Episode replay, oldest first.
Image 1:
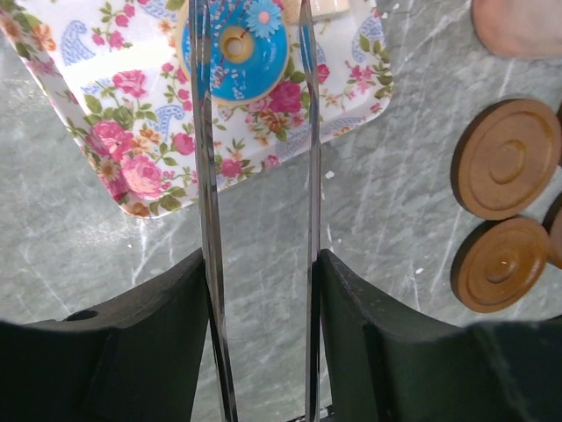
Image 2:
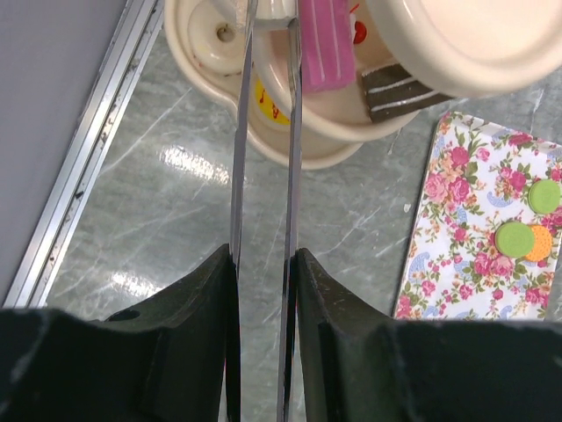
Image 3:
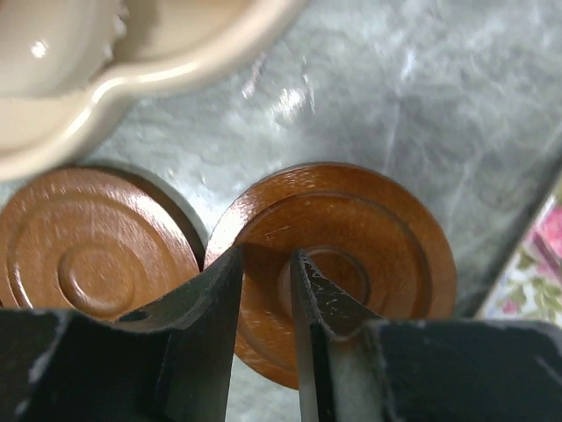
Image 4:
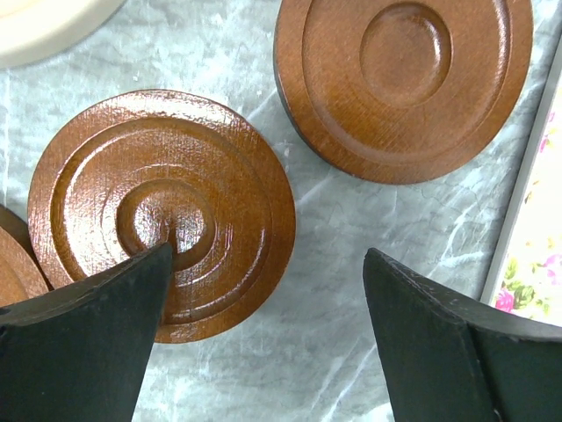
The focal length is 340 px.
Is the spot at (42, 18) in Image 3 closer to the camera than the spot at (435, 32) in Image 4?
yes

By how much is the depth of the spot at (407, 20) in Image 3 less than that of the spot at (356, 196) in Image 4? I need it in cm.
3.2

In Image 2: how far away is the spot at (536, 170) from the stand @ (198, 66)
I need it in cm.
43.3

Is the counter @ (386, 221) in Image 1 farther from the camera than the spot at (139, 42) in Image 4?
yes

